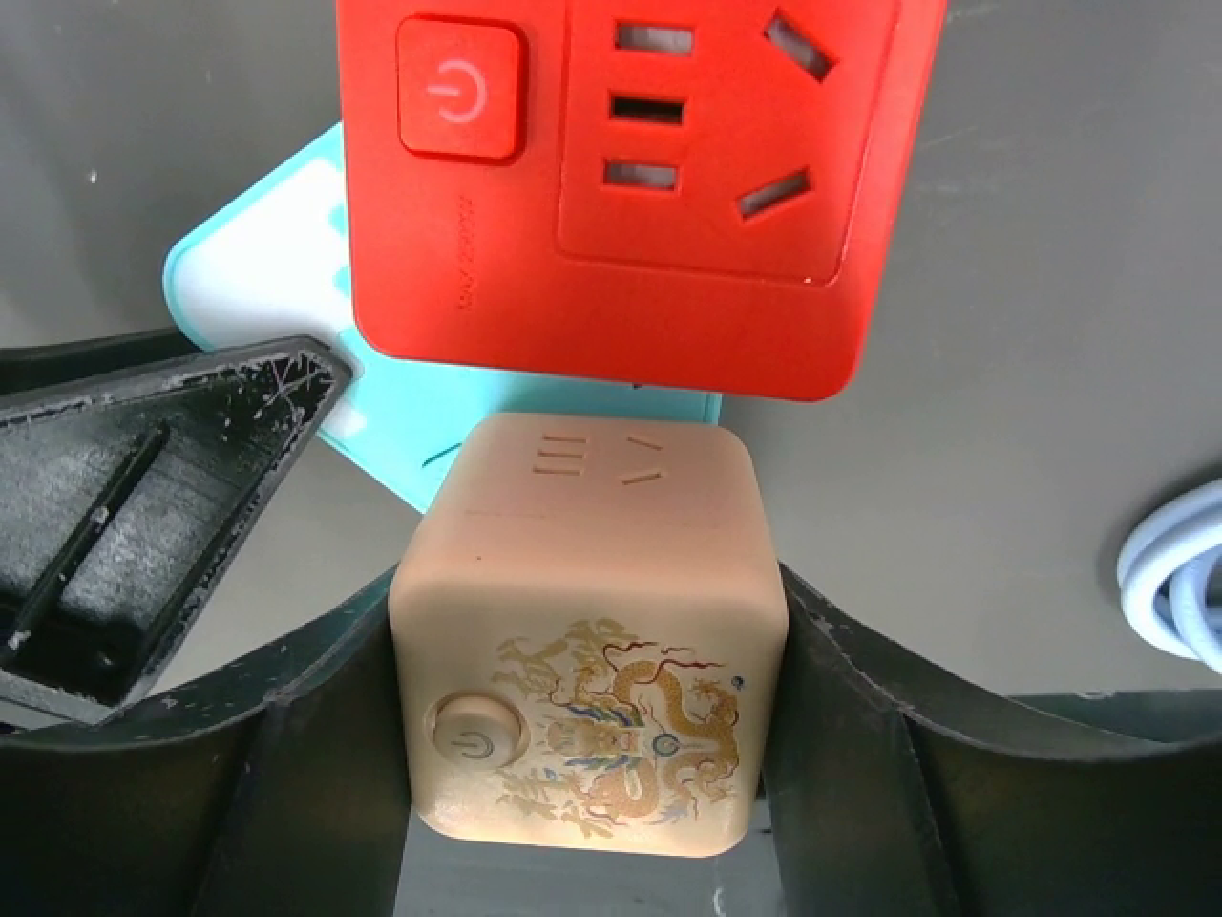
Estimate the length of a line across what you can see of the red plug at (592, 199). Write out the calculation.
Actual size: about 7.3 cm
Edge pixels: (350, 199), (898, 199)
Apparent size = 898 - 350 = 548 px
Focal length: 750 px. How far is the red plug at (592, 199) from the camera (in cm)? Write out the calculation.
Depth = focal length * actual size / apparent size = 750 * 7.3 / 548 = 10.0 cm
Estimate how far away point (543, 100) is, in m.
0.092
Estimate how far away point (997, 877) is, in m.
0.058
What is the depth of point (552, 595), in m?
0.099
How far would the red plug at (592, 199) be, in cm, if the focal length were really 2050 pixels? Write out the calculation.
Depth = focal length * actual size / apparent size = 2050 * 7.3 / 548 = 27.3 cm
